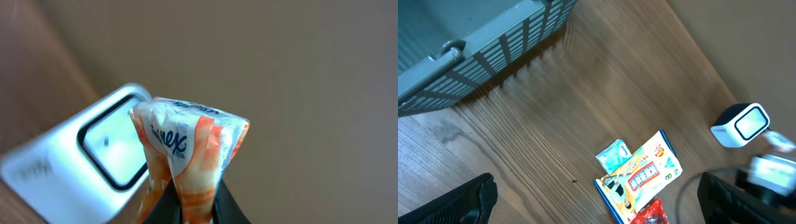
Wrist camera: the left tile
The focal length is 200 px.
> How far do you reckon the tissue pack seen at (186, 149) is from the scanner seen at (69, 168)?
13.4 centimetres
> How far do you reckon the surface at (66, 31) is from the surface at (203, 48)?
18.2 centimetres
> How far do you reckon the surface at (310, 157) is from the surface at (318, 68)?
12.8 centimetres
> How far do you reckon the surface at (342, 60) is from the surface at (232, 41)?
12.1 centimetres
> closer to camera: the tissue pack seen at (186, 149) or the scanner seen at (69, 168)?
The tissue pack
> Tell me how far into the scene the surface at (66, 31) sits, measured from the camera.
26.2 centimetres
